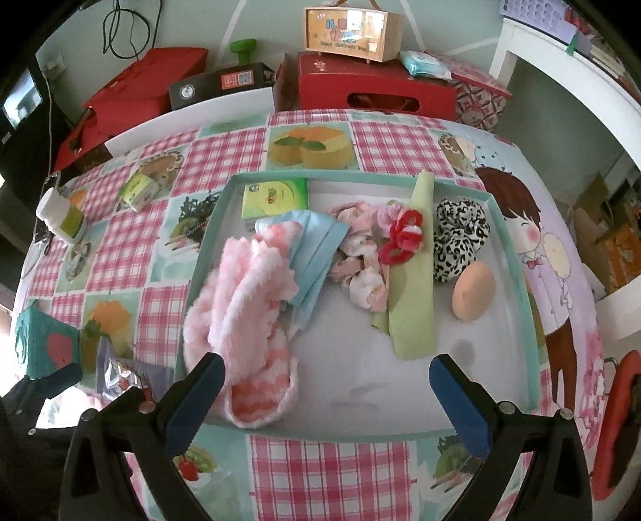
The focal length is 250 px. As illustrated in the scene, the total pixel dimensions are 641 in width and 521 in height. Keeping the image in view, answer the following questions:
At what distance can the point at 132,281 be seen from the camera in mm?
209

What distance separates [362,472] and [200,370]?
0.145 m

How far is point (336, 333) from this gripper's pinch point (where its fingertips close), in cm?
5.7

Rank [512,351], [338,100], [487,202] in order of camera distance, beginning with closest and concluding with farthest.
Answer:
[512,351], [487,202], [338,100]

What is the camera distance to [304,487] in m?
0.137

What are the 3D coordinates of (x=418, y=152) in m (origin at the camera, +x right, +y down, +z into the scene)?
(0.125, -0.174, 0.281)

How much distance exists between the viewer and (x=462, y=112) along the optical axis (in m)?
0.425

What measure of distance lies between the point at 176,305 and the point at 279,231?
12.6cm

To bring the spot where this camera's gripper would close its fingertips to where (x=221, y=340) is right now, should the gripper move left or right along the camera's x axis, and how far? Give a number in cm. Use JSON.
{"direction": "left", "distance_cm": 6.3}

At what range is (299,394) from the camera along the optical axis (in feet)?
0.550

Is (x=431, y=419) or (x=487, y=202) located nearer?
(x=431, y=419)

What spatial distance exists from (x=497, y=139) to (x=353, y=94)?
0.287 meters

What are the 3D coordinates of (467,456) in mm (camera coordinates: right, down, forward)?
(119, 146, 141)

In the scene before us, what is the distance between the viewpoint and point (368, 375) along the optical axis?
0.567 feet

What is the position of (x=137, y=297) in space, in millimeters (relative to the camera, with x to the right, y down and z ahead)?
(-194, 15, 201)

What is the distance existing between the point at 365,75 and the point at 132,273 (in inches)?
19.21

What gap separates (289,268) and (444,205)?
15.7cm

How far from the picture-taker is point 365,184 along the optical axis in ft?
0.765

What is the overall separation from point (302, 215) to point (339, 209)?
39 millimetres

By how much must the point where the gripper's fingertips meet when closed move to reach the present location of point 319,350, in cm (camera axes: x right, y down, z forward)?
(-0.5, 1.4, 5.1)

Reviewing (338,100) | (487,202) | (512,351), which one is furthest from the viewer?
(338,100)

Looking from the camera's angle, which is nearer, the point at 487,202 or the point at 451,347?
the point at 451,347

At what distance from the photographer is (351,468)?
0.474ft

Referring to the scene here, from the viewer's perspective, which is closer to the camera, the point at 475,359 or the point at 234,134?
the point at 475,359

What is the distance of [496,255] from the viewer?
0.687ft

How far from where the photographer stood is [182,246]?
22.5 centimetres

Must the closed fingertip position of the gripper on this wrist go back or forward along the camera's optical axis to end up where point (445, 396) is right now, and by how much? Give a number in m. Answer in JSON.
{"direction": "back", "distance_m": 0.046}
